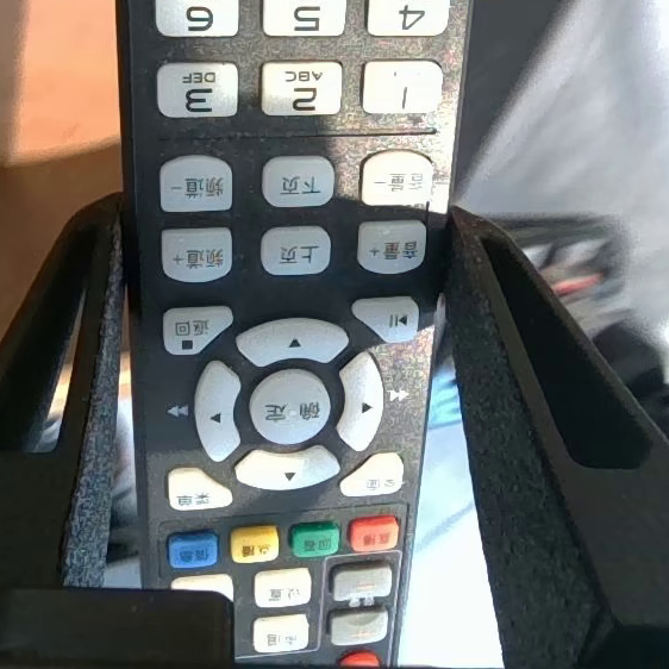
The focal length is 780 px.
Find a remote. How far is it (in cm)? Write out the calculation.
Location: (293, 86)
Endpoints: (125, 238), (444, 238)
Apparent size = 444 − 125 = 319 px
Actual size ≈ 5.2 cm
Distance = focal length × actual size ÷ apparent size = 780 × 5.2 ÷ 319 = 12.7 cm
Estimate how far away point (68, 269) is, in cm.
11.3
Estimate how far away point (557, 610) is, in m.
0.078
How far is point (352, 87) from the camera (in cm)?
11.7
